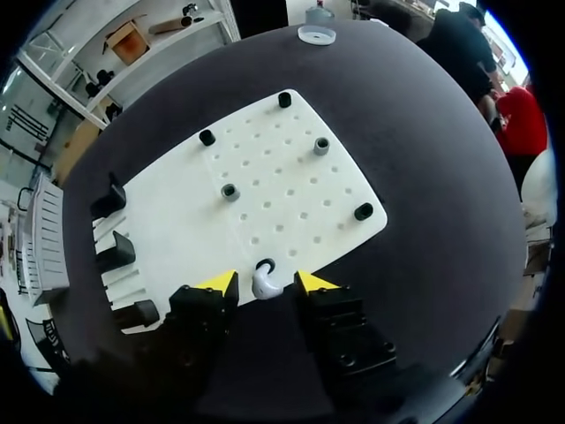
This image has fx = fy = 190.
Euclidean the white earbud at (266, 283)–the spot at pixel (120, 165) (centimeters) ... 23.5
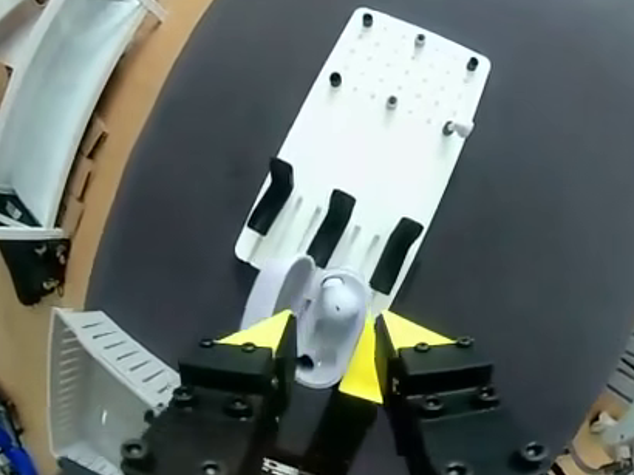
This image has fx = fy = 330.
Euclidean the spot at pixel (549, 322)–the case at (330, 310) (centimeters) ... 29.7
